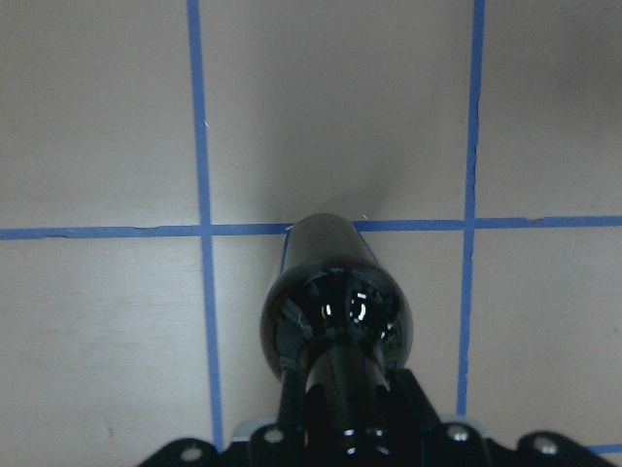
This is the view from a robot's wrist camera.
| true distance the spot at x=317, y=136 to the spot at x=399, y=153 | 7.6cm |
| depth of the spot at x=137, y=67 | 38.1cm |
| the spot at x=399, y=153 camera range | 40.4cm |
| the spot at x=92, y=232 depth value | 40.1cm |
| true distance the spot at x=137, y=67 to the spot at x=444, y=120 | 27.0cm |
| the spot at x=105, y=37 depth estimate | 37.5cm |
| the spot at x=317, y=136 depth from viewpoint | 39.8cm |
